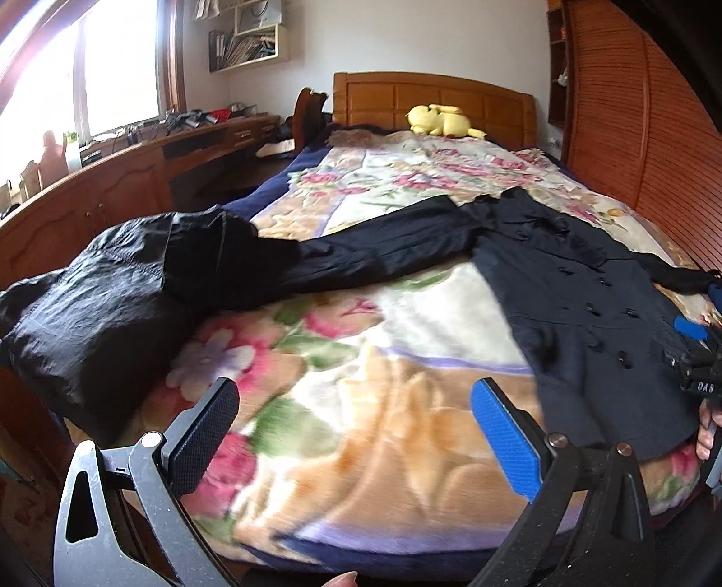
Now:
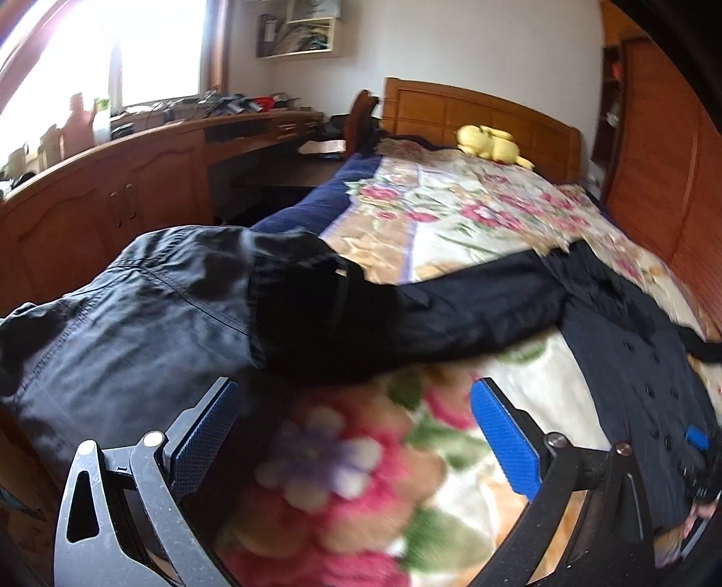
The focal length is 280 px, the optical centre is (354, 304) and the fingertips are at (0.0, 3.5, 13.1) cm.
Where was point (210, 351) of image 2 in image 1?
[136, 286]
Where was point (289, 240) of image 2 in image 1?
[203, 215]
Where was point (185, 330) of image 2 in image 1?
[125, 278]
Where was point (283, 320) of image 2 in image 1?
[185, 263]
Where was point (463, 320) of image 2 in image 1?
[353, 257]
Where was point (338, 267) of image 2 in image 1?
[223, 221]
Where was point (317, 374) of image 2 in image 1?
[217, 303]
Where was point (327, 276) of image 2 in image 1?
[218, 231]
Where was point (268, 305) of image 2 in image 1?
[175, 253]
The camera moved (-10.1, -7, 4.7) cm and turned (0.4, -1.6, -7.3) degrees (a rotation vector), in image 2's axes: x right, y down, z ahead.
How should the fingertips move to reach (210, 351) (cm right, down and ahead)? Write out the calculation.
Match in image 1: (136, 286)
Lens distortion: too large to triangulate
Estimated depth ≈ 16.2 cm
Right of the camera ≈ -9.3 cm
Down from the camera ≈ 3.1 cm
From the fingertips = (right, down, depth) - fingertips = (-9.3, 3.1, 16.2) - (0.0, 3.5, 13.1) = (-9.3, -0.4, 3.1) cm
Would closing now pinch that exact spot? no
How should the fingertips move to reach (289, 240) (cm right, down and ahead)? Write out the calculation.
Match in image 1: (203, 215)
Lens distortion: too large to triangulate
Estimated depth ≈ 27.3 cm
Right of the camera ≈ -6.6 cm
Down from the camera ≈ -6.4 cm
From the fingertips = (right, down, depth) - fingertips = (-6.6, -6.4, 27.3) - (0.0, 3.5, 13.1) = (-6.6, -9.9, 14.2) cm
Would closing now pinch that exact spot? no
